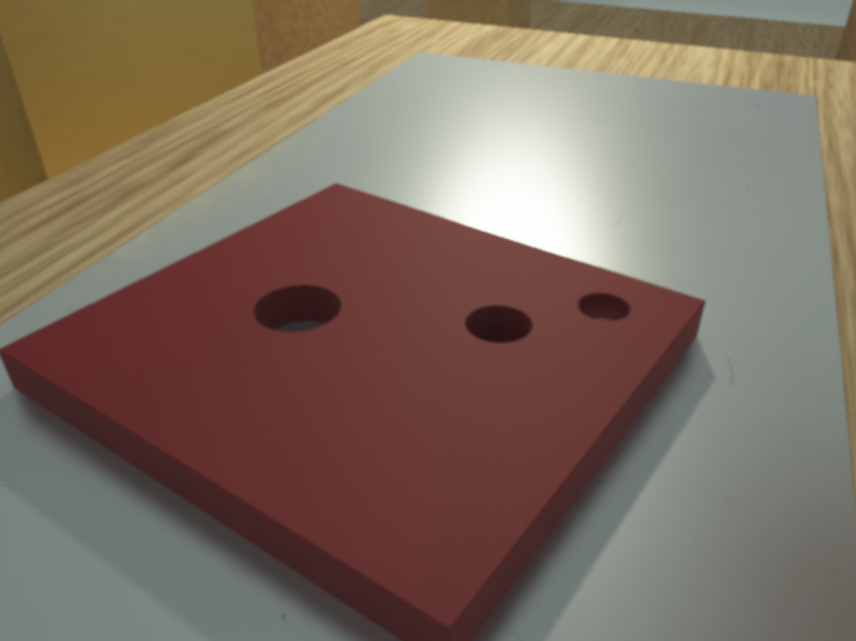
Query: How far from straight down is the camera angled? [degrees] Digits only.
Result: 56
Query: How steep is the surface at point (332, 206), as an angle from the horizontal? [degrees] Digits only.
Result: 0
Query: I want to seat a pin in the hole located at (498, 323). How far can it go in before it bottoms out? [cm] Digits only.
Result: 1.6
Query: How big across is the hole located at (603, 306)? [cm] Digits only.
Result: 2.0
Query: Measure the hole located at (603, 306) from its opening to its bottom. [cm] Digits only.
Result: 0.6
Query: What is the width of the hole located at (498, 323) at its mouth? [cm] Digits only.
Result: 2.4
